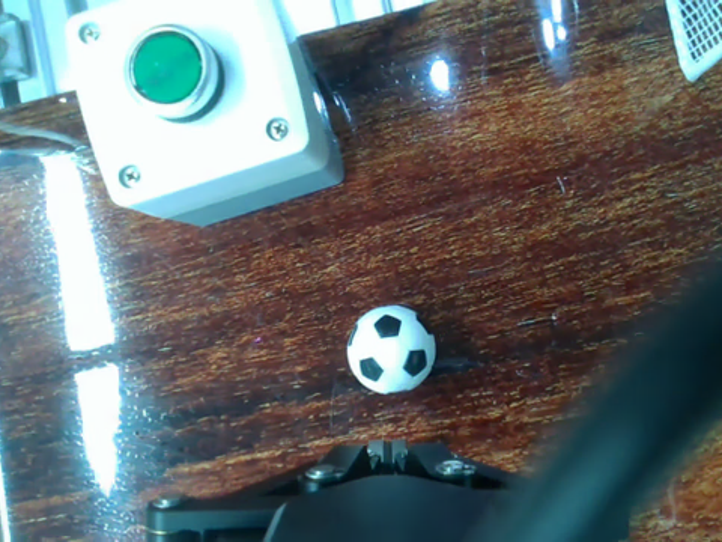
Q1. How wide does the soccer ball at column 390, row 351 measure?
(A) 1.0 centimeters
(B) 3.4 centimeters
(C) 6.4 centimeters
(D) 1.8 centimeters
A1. (B) 3.4 centimeters

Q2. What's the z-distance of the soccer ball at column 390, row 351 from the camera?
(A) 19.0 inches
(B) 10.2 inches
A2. (B) 10.2 inches

